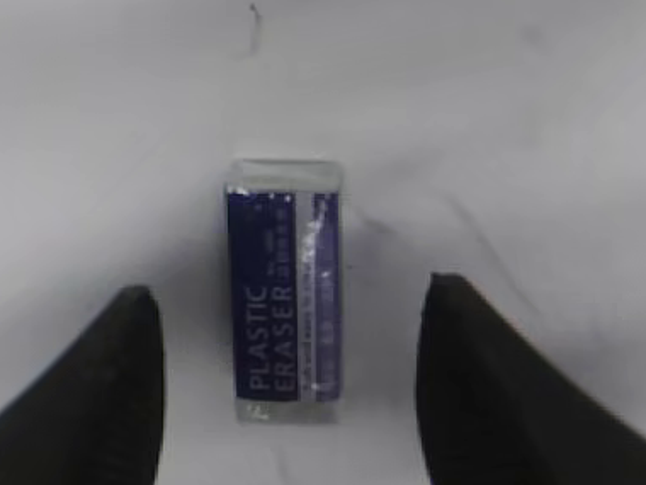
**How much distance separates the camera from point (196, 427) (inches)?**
Estimated at 6.8 inches.

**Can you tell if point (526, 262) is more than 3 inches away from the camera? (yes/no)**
yes

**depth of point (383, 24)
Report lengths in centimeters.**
Looks like 13.5 centimeters.

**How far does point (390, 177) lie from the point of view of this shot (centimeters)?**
Point (390, 177) sits about 14.7 centimeters away.

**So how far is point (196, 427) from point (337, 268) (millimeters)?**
They're about 52 millimeters apart.

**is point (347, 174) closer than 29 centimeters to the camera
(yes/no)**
yes

